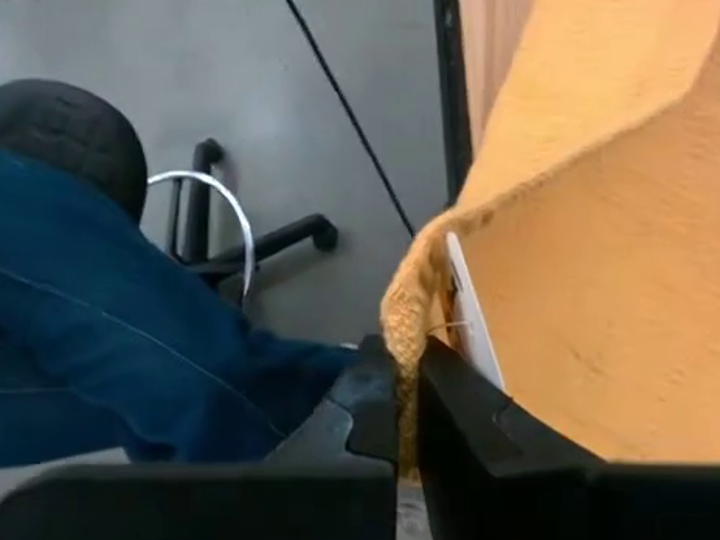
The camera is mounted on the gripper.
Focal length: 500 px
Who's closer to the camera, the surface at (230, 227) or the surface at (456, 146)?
The surface at (456, 146), I think.
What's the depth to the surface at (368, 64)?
1.21 m from the camera.
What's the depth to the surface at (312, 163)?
About 1.20 m.
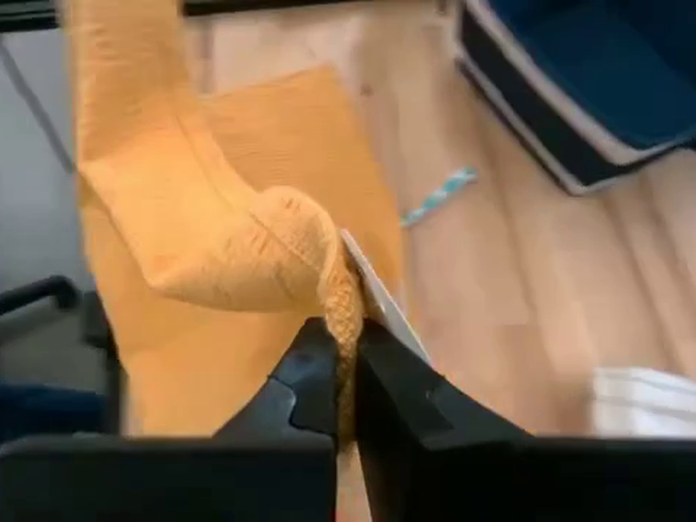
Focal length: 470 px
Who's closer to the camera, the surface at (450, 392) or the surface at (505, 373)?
The surface at (450, 392), I think.
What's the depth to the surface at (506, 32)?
0.48 m from the camera.
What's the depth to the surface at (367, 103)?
About 0.57 m.
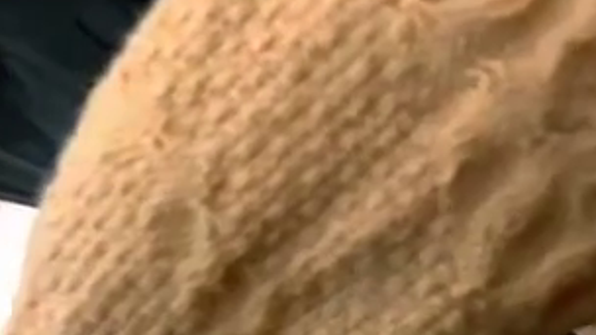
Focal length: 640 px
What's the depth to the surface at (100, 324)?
0.06 m from the camera.
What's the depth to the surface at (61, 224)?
About 0.07 m.
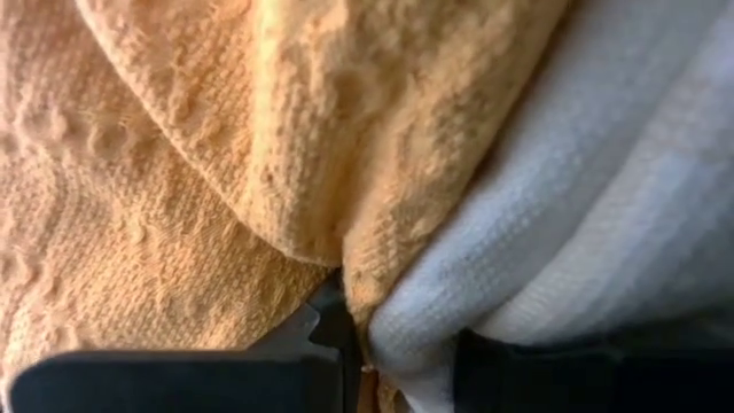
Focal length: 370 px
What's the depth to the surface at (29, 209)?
0.11 m from the camera.
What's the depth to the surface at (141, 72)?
About 0.09 m.
